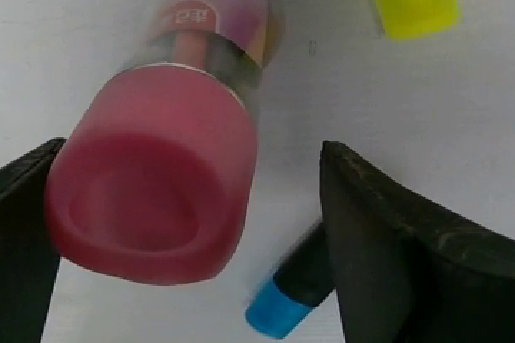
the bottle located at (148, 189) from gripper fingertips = 4.2 cm.
